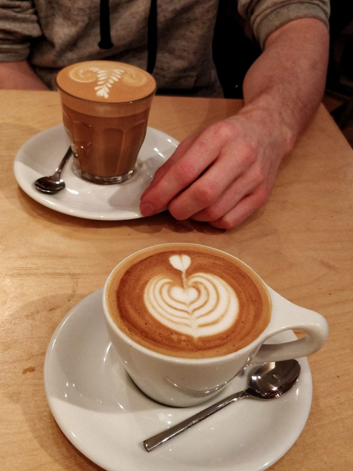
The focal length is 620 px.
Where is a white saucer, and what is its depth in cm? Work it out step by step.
Position in the image: (82, 190)
Endpoints: (15, 173), (150, 179)
Size in the image = sqrt((150 - 15)^2 + (179 - 173)^2) = 135 px
Real size: about 11.5 cm
Distance = focal length * real size / size in the image = 620 * 11.5 / 135 = 52.8 cm
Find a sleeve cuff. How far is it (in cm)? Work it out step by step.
Position in the image: (284, 17)
Endpoints: (252, 27), (327, 12)
Size in the image = sqrt((327 - 252)^2 + (27 - 12)^2) = 76 px
Real size: about 8.9 cm
Distance = focal length * real size / size in the image = 620 * 8.9 / 76 = 72.6 cm
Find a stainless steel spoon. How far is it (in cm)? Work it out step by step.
Position in the image: (256, 388)
Endpoints: (145, 446), (298, 365)
Size in the image = sqrt((298 - 145)^2 + (446 - 365)^2) = 173 px
Real size: about 10.1 cm
Distance = focal length * real size / size in the image = 620 * 10.1 / 173 = 36.2 cm
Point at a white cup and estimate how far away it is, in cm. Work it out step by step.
Position in the image: (215, 369)
Endpoints: (129, 374), (327, 331)
Size in the image = sqrt((327 - 129)^2 + (374 - 331)^2) = 203 px
Real size: about 11.0 cm
Distance = focal length * real size / size in the image = 620 * 11.0 / 203 = 33.6 cm
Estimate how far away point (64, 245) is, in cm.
46.1
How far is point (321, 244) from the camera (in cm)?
49.3
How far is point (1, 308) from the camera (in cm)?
39.8
